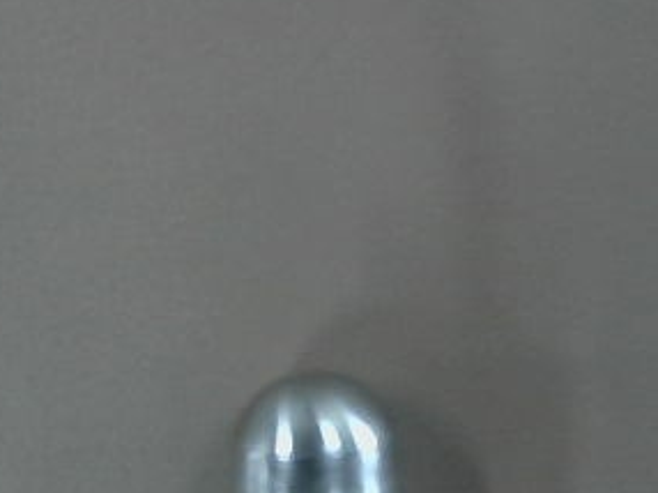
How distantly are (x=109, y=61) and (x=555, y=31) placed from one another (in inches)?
2.67

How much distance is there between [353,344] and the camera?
0.550 feet

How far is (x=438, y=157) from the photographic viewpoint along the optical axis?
163 millimetres

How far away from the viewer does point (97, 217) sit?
0.17 m

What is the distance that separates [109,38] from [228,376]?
56 mm

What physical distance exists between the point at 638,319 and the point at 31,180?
9.6cm

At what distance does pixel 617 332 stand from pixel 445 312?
0.03 metres

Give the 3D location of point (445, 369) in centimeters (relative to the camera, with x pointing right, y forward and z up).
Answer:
(1.8, 16.7, -1.9)

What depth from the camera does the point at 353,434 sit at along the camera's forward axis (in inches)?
6.48

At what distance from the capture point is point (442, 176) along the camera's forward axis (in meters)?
0.16

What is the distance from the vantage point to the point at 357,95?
162 millimetres

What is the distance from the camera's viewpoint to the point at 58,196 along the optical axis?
0.17 m

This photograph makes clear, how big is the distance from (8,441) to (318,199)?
63mm

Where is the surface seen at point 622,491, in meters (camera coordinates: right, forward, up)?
(0.046, 0.168, -0.038)

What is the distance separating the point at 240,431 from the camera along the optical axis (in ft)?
0.55

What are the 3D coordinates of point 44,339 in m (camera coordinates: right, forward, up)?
(-0.045, 0.169, -0.015)

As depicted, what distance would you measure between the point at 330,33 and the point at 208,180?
2.9cm

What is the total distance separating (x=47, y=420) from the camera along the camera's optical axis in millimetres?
171
